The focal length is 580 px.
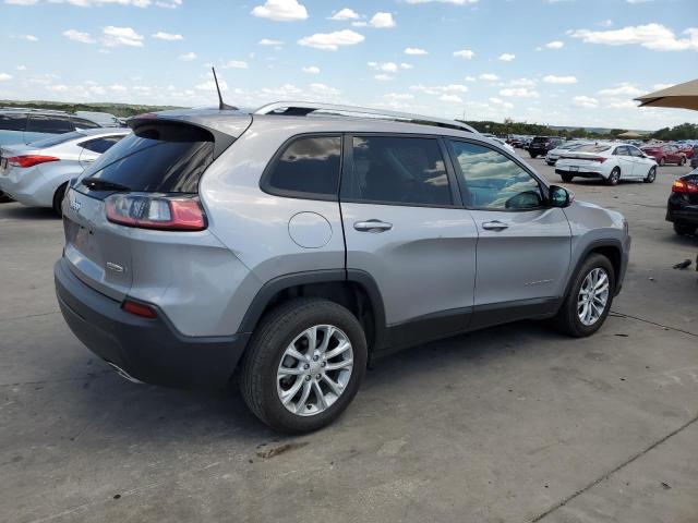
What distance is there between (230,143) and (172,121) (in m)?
0.39

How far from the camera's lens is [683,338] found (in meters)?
5.00

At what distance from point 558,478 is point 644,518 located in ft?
1.29

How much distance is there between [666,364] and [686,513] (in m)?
1.97

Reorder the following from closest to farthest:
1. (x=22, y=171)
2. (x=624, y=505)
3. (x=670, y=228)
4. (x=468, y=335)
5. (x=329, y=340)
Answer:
(x=624, y=505) → (x=329, y=340) → (x=468, y=335) → (x=22, y=171) → (x=670, y=228)

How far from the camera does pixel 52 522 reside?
244 centimetres

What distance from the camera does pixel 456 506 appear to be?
2.64m

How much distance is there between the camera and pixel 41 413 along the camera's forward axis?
3.34 meters

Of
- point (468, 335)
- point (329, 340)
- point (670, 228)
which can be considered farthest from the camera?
point (670, 228)

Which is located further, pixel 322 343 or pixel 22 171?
pixel 22 171

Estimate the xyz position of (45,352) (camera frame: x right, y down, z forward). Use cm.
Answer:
(-219, 66, 420)

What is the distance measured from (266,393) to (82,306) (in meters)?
1.05

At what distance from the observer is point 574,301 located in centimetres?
467

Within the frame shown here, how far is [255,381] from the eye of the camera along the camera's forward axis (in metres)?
2.92

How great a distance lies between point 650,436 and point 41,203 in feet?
28.6

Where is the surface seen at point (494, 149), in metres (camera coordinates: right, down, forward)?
(1.03, -0.79, 4.11)

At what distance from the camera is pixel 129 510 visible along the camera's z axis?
2527 millimetres

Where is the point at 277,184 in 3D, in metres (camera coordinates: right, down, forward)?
(-0.37, -0.39, 2.99)

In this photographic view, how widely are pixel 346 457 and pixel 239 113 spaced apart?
190 cm

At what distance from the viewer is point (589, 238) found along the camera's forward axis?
4637 millimetres

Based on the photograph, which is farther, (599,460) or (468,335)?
(468,335)

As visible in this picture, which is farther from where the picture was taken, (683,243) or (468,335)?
(683,243)

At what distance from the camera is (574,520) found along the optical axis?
2.57 meters
